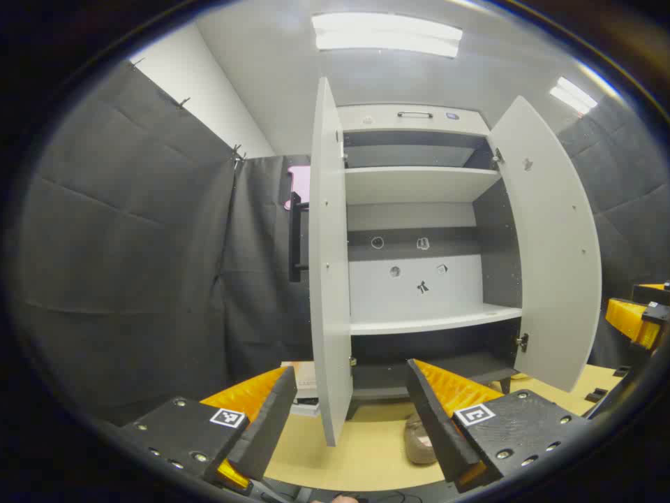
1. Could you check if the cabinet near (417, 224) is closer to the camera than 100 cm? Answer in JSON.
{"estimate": true}
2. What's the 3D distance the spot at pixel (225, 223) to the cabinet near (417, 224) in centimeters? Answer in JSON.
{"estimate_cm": 106.0}
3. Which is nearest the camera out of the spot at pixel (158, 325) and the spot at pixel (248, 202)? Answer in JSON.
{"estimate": "spot at pixel (158, 325)"}
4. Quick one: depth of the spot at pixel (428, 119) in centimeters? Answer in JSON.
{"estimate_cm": 57.4}
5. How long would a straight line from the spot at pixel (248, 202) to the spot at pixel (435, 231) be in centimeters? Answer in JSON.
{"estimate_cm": 105.0}
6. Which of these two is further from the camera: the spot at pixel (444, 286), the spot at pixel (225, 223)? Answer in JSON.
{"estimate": "spot at pixel (225, 223)"}
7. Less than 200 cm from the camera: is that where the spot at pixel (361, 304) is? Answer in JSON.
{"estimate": true}
